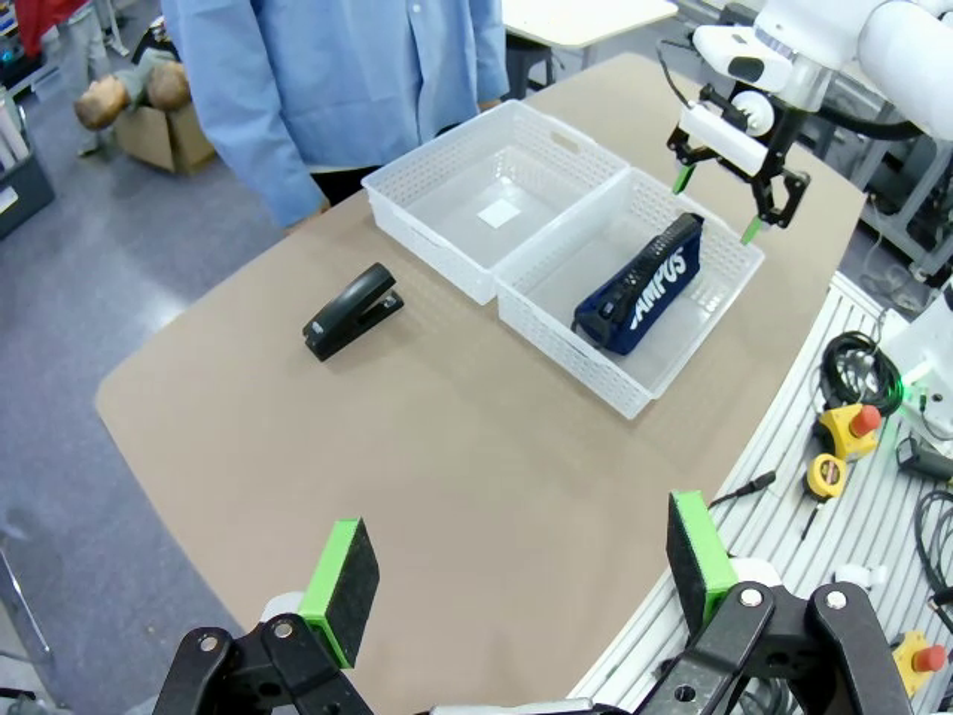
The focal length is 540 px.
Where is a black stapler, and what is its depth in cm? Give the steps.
Location: (368, 298)
Edge pixels: (307, 346), (394, 280)
Size in pixels = √((394 − 307)² + (346 − 280)²) = 109 px
True size ≈ 11.7 cm
Distance = focal length × true size / size in pixels = 540 × 11.7 / 109 = 58.0 cm
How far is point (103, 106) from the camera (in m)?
1.69
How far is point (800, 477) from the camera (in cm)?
68.7
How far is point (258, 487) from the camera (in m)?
0.50
